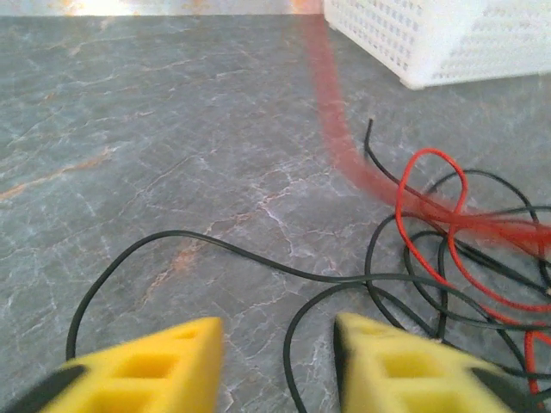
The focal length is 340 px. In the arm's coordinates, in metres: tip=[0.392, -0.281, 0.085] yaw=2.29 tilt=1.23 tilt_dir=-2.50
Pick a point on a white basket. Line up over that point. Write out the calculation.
White basket: at (433, 42)
Going straight down, the gripper lands at: (246, 402)
Gap right in the image ≈ 0.152 m
Gap up in the image ≈ 0.289 m
Image right, in the arm's axes = (cos(yaw), sin(yaw)) = (cos(2.29), sin(2.29)) = (-0.659, 0.752)
Image up, in the arm's axes = (-sin(yaw), cos(yaw)) = (-0.752, -0.659)
Move = gap right × image right + gap up × image up = 0.152 × (-0.659, 0.752) + 0.289 × (-0.752, -0.659) = (-0.317, -0.076) m
Goal = tip + move = (0.392, -0.281) + (-0.317, -0.076) = (0.075, -0.357) m
Length of the move = √((-0.317)² + (-0.076)²) = 0.326 m
Lined up before the move (within 0.02 m)? 0.326 ≥ 0.02, so no
